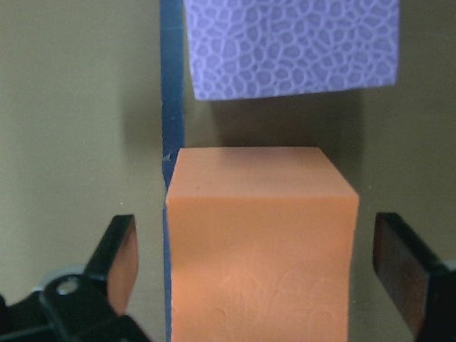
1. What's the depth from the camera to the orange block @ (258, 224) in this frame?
13 centimeters.
